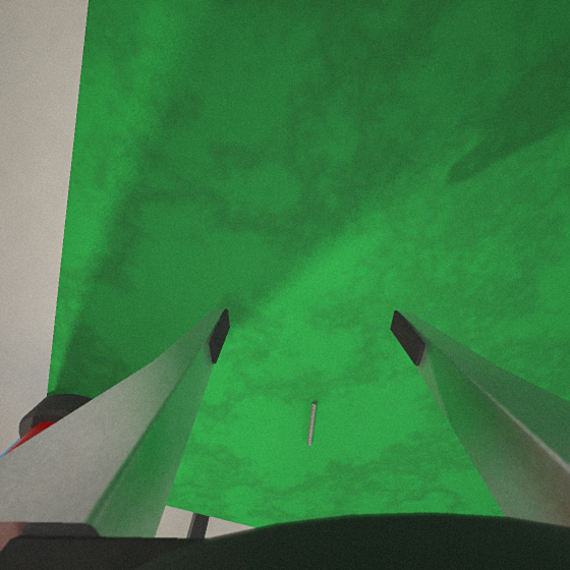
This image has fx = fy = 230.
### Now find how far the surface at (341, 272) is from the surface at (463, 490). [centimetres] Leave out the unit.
34.0

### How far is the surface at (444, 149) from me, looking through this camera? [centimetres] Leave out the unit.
13.9

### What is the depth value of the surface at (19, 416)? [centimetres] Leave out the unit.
145.3

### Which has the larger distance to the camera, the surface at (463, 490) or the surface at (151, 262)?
surface at (463, 490)

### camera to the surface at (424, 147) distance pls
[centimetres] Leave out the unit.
13.9

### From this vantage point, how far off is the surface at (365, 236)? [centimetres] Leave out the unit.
16.1

